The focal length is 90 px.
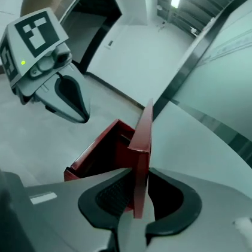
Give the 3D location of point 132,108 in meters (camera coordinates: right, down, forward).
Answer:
(0.204, -0.556, 2.831)

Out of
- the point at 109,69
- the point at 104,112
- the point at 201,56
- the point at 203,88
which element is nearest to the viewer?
the point at 203,88

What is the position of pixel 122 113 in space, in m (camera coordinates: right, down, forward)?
(-0.089, -0.300, 2.139)

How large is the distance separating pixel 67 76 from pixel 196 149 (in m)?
0.39

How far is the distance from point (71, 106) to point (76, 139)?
3.144 feet

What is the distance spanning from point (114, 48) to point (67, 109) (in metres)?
4.01

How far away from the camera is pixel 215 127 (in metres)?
0.20

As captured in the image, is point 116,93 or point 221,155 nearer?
point 221,155

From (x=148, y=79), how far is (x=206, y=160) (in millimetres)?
3265

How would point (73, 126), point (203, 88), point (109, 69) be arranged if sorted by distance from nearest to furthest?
point (203, 88) → point (73, 126) → point (109, 69)

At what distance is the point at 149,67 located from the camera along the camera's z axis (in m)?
2.73

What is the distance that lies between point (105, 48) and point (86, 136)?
12.061 ft

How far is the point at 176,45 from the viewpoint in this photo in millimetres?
2174

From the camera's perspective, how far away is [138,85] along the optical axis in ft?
10.03

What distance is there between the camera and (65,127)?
0.99 m

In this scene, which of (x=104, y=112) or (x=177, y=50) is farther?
(x=177, y=50)

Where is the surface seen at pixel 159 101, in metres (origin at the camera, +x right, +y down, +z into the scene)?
(0.387, -0.290, 0.977)

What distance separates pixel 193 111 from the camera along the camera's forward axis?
0.38 m

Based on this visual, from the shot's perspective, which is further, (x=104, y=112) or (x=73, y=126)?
(x=104, y=112)

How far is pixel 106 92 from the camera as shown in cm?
281.3

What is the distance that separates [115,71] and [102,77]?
1.982ft

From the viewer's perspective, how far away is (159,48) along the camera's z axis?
240.0cm

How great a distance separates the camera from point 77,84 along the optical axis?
156 millimetres
